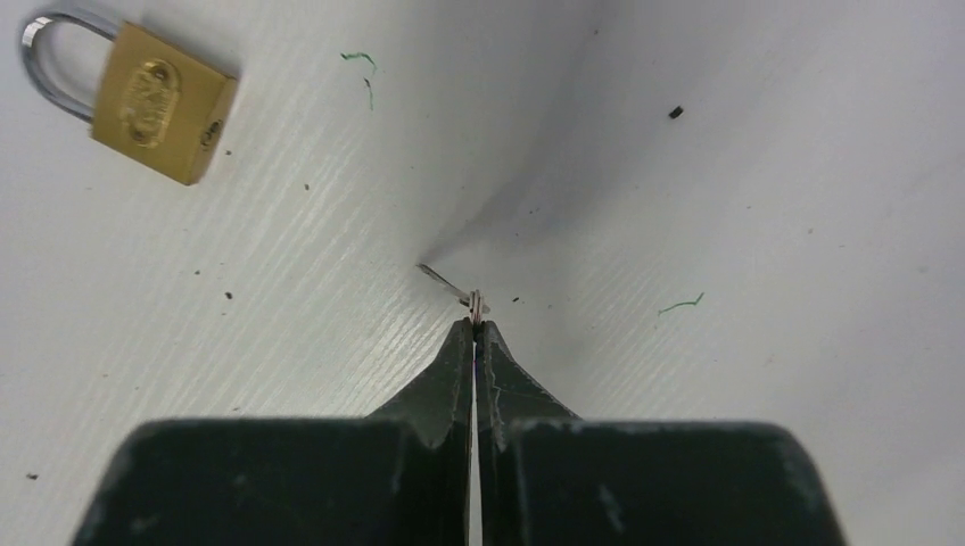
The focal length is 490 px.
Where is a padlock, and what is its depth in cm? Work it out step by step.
Pixel: (155, 116)
Edges: (94, 137), (149, 31)
Size in pixels = √((149 - 94)² + (137 - 31)²) = 119 px
Physical size ≈ 3.6 cm
Depth = focal length × physical size / size in pixels = 490 × 3.6 / 119 = 14.8 cm
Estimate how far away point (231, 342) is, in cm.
18.0
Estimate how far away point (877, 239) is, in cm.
16.8
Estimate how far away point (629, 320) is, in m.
0.18
